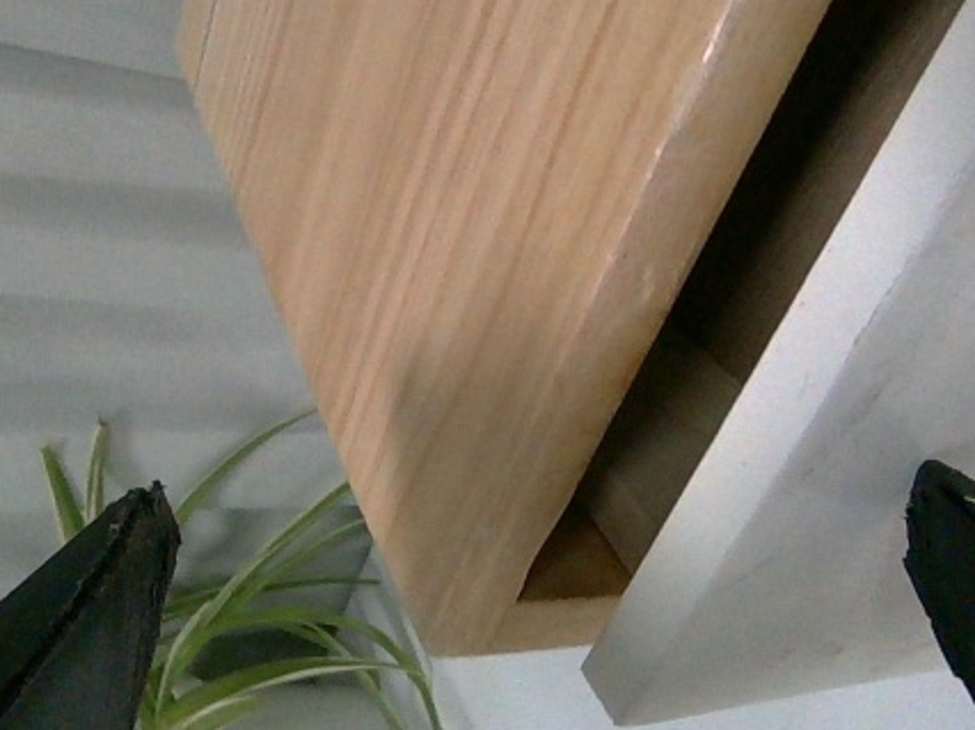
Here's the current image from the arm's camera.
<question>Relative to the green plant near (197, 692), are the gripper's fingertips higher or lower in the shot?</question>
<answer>higher</answer>
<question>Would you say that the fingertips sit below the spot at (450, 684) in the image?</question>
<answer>no</answer>
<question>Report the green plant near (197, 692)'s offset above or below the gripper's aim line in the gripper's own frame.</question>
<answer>13.4 in down</answer>
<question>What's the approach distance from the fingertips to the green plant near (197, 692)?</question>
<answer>8.6 in</answer>
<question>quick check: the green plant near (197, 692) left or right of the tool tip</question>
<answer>left</answer>
